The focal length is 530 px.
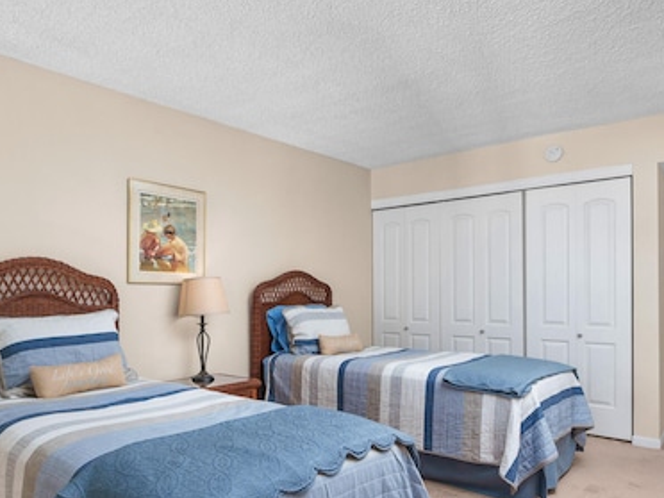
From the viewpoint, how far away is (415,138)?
184 inches

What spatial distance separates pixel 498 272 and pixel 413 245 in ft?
2.92

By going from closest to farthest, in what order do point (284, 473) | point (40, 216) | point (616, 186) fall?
point (284, 473) < point (40, 216) < point (616, 186)

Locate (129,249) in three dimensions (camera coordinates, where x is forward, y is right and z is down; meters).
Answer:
(3.41, -1.35, 0.00)

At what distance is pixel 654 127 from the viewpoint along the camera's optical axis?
431 cm

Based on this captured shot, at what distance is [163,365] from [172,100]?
1.82 m

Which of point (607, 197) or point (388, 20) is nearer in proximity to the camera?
point (388, 20)

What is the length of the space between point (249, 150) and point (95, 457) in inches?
126

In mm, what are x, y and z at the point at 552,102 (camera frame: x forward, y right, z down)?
(3933, 1514, -1005)

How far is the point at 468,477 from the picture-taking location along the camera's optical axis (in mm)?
3141

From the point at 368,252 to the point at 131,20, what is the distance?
3544 mm

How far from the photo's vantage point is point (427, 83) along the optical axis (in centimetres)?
350

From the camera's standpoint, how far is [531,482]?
3.00m

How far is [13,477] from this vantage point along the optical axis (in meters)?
1.65

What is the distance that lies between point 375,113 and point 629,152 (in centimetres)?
203

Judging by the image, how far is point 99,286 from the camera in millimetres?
3167

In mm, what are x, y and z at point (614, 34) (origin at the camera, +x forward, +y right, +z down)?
(2946, 1432, -1085)

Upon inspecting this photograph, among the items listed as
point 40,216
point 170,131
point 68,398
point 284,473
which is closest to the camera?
point 284,473

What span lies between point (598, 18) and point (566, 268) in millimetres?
2306

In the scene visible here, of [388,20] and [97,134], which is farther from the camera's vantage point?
[97,134]

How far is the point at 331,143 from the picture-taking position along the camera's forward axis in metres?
4.77

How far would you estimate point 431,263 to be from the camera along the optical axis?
5.26 metres

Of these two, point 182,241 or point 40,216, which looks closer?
point 40,216
